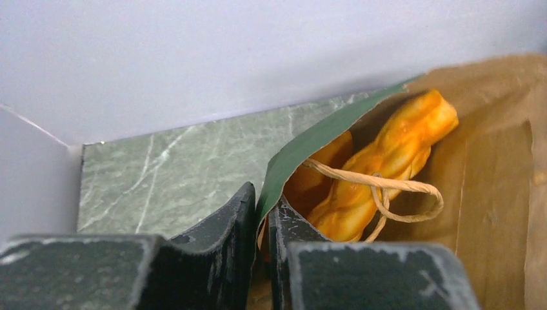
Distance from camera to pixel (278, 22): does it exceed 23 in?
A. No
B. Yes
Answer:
A. No
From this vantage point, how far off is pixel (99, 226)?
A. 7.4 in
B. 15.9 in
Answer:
B. 15.9 in
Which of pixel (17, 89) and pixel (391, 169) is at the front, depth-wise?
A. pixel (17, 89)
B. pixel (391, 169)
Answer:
B. pixel (391, 169)
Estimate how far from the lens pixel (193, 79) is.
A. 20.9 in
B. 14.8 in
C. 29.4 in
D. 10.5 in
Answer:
B. 14.8 in
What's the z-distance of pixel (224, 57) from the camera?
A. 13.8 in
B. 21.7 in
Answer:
A. 13.8 in
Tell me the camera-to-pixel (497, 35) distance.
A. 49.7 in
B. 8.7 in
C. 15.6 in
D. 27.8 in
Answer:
C. 15.6 in
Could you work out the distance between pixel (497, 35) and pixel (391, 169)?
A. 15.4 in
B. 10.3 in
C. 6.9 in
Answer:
A. 15.4 in
